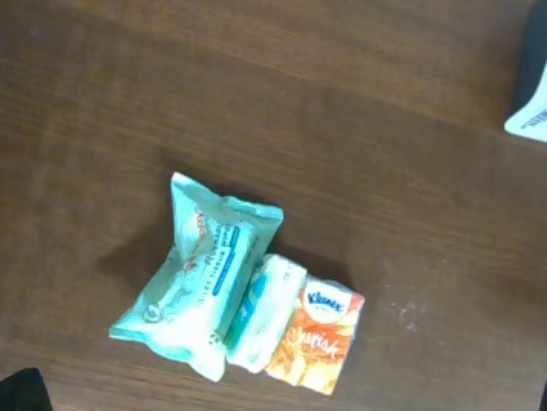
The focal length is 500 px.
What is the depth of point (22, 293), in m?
0.349
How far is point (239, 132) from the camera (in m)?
0.379
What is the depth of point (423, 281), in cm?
39.1
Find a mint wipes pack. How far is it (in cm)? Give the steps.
Pixel: (178, 318)
Edge pixels: (164, 356), (229, 196)
Apparent size = √((229 - 164)² + (356 - 196)²) = 173 px
Real size ≈ 11.7 cm
Depth = focal length × real size / apparent size = 500 × 11.7 / 173 = 33.8 cm
